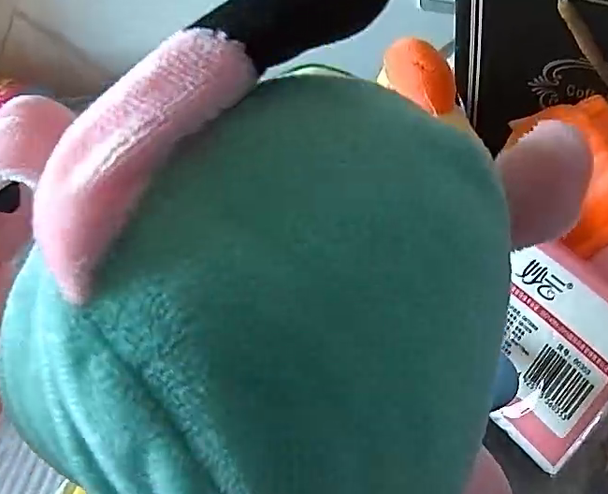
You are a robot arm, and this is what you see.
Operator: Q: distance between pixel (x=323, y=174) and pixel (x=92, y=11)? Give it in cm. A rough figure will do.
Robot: 63 cm.
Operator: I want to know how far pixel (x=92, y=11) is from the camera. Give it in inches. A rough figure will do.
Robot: 24 in.
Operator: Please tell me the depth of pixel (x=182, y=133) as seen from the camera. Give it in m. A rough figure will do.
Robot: 0.07 m.
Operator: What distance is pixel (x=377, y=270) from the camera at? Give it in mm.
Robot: 79 mm.
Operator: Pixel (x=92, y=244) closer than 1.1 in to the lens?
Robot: No.
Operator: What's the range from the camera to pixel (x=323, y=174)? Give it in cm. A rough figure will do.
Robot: 8 cm.
